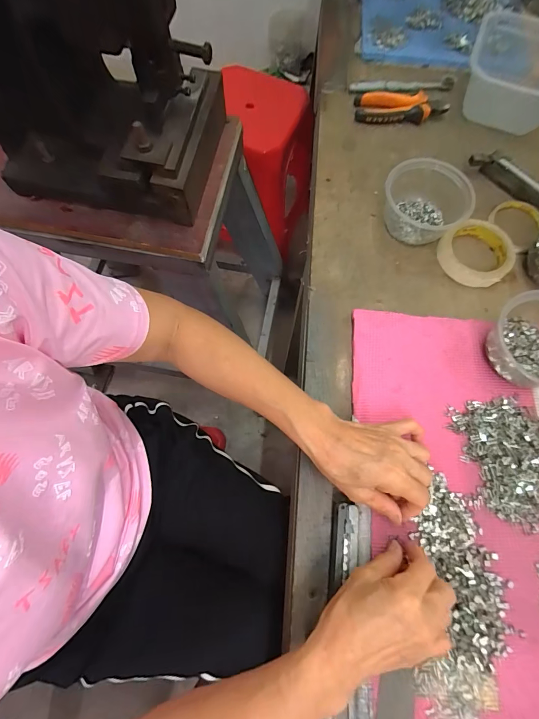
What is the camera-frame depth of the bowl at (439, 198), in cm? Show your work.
Opposite edges: (383, 201), (475, 201)
Real span across the line of sight ≈ 12.7 cm
Span in the image = 475 - 383 = 92 px
Focal length ≈ 340 px
Depth = focal length × real span / span in the image = 340 × 12.7 / 92 = 46.9 cm
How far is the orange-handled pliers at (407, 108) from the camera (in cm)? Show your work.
Opposite edges: (355, 108), (449, 106)
Real span across the line of sight ≈ 15.4 cm
Span in the image = √((449 - 355)² + (108 - 106)²) = 94 px
Depth = focal length × real span / span in the image = 340 × 15.4 / 94 = 55.7 cm
